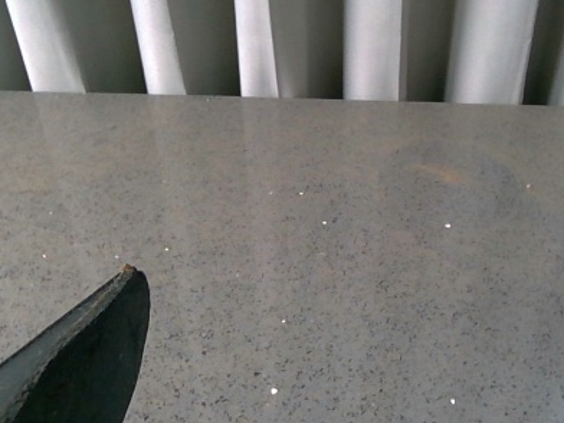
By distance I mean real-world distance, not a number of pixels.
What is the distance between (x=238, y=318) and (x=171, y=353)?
52mm

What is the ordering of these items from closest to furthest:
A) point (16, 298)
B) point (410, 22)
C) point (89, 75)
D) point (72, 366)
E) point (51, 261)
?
point (72, 366), point (16, 298), point (51, 261), point (410, 22), point (89, 75)

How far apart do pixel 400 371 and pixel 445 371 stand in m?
0.029

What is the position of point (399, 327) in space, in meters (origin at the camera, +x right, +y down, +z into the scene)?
(0.084, 0.082, 0.410)

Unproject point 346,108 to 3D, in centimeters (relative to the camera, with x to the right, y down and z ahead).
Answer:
(7.8, -12.5, 68.9)

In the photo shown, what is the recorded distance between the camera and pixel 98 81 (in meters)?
0.746

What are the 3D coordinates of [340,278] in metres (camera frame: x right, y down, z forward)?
(0.046, 0.052, 0.453)

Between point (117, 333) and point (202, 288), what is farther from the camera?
point (202, 288)

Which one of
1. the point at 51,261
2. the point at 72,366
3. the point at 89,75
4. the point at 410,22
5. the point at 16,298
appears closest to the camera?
the point at 72,366

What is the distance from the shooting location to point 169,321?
1.394 feet

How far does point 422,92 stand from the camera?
28.28 inches

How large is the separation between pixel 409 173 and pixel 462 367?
0.773 feet

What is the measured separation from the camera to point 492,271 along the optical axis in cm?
45.2

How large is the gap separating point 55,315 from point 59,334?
379 millimetres

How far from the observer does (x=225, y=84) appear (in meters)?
0.741

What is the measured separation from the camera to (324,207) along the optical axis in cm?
52.7

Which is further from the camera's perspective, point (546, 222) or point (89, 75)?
point (89, 75)

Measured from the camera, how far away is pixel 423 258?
1.534 feet

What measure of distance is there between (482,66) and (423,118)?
9.7cm

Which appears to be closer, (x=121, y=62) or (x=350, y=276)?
(x=350, y=276)

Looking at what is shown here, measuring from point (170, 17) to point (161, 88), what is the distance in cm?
9.9

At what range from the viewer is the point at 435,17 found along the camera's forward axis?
0.659m

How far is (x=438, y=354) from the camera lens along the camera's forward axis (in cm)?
39.1
